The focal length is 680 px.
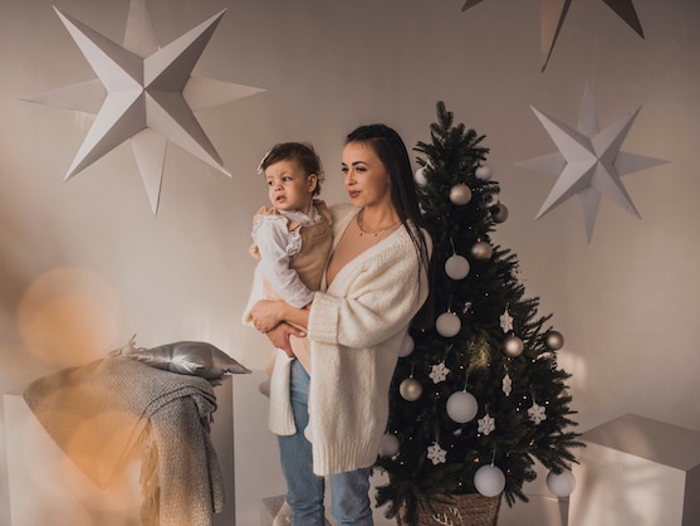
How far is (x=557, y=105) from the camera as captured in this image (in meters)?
3.39

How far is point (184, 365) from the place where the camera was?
2308mm

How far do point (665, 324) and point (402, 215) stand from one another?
2274 mm

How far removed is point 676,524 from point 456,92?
6.75ft

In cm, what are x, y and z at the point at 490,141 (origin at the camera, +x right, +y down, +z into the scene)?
(70, -60, 338)

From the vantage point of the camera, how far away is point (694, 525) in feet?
7.52

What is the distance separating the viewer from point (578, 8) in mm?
3369

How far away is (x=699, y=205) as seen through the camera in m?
3.41

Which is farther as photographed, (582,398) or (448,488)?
(582,398)

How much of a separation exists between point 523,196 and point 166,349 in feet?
6.48

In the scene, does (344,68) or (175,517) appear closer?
(175,517)

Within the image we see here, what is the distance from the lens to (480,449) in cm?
220

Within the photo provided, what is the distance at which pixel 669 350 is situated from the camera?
3541 millimetres

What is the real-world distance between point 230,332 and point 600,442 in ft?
5.46

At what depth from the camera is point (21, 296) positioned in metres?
2.82

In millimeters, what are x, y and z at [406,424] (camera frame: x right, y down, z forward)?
(182, 519, 2188)

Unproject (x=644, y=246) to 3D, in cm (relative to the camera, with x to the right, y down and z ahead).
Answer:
(150, -9, 350)

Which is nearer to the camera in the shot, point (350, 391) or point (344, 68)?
point (350, 391)

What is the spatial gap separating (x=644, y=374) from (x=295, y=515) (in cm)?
229

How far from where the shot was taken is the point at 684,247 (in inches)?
136

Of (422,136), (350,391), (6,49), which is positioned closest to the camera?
(350,391)

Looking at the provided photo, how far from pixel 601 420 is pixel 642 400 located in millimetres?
241

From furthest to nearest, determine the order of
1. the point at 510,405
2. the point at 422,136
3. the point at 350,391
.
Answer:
the point at 422,136 → the point at 510,405 → the point at 350,391
